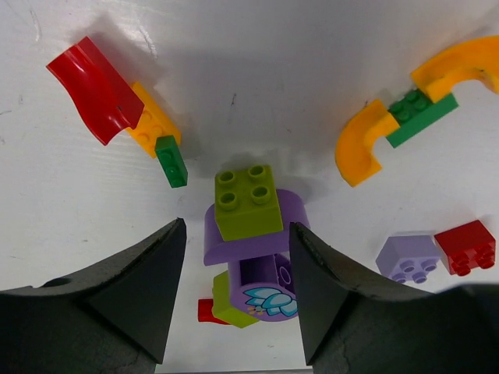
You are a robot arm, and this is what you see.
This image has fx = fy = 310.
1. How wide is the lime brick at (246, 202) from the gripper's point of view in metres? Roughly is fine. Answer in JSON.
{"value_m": 0.03}
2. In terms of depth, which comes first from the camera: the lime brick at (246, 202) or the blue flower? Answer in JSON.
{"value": "lime brick"}
